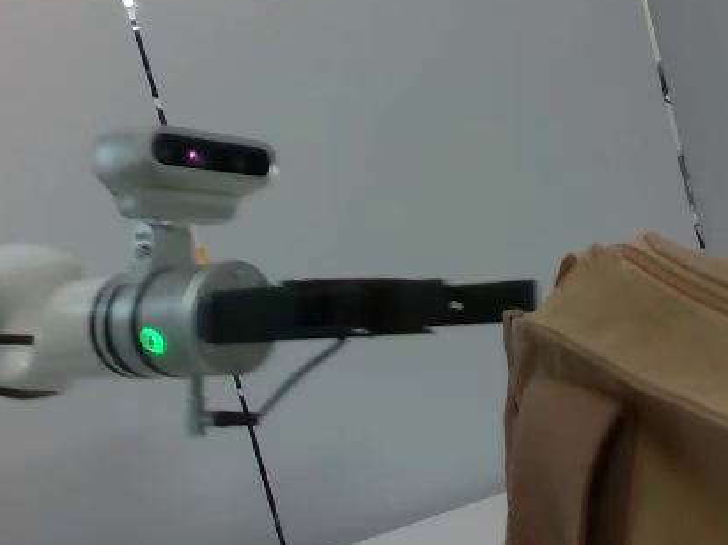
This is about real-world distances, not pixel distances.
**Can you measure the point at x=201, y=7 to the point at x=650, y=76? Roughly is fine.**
37 cm.

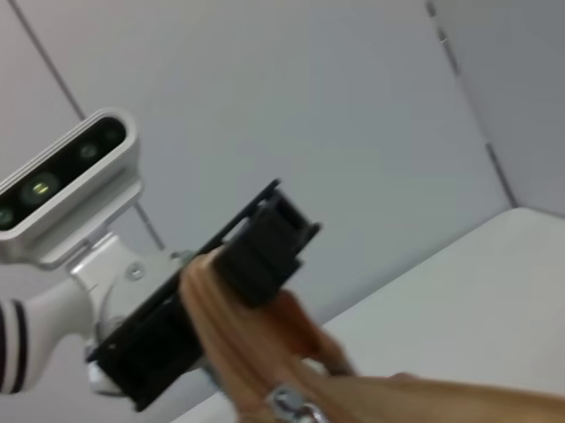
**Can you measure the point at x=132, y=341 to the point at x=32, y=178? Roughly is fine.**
11 cm.

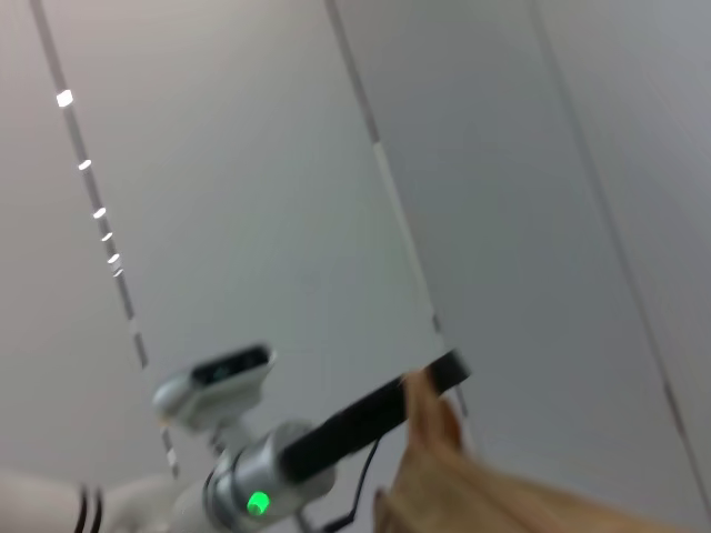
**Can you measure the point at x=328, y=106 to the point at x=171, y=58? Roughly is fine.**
23 cm.

